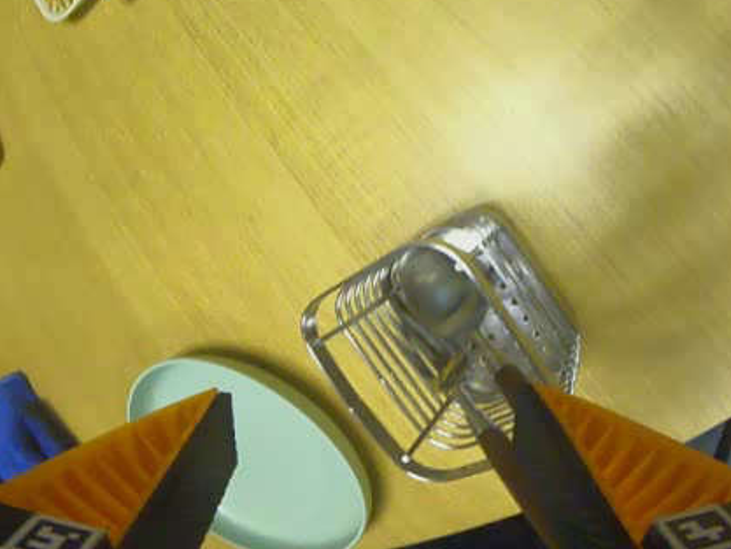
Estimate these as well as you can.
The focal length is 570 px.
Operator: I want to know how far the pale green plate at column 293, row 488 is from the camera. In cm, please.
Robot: 38.4 centimetres
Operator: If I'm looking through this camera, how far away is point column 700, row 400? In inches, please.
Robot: 10.3 inches
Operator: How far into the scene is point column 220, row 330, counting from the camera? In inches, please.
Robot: 14.9 inches
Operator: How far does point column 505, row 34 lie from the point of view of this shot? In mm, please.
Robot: 258 millimetres
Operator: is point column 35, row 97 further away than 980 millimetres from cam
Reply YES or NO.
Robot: NO
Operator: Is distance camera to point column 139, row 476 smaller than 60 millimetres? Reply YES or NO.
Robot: NO
